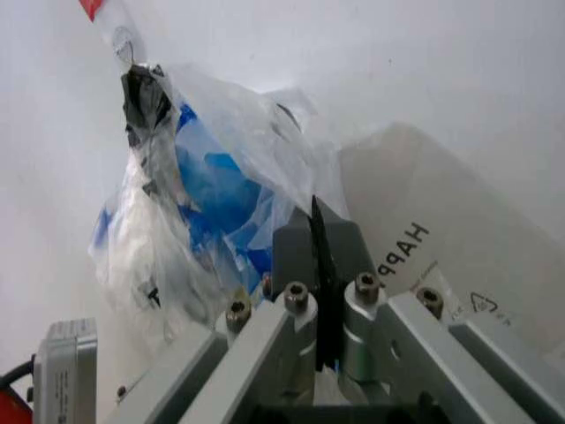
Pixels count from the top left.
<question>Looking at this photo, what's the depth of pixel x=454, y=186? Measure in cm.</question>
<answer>29.5</answer>
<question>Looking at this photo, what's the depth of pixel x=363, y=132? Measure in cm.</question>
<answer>29.8</answer>
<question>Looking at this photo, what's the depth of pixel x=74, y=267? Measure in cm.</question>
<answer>49.1</answer>
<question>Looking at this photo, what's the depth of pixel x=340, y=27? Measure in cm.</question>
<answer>27.0</answer>
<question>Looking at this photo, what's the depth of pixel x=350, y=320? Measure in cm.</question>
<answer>8.9</answer>
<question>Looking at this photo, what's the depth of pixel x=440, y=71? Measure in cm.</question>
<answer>26.3</answer>
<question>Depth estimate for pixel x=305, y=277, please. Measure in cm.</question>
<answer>9.8</answer>
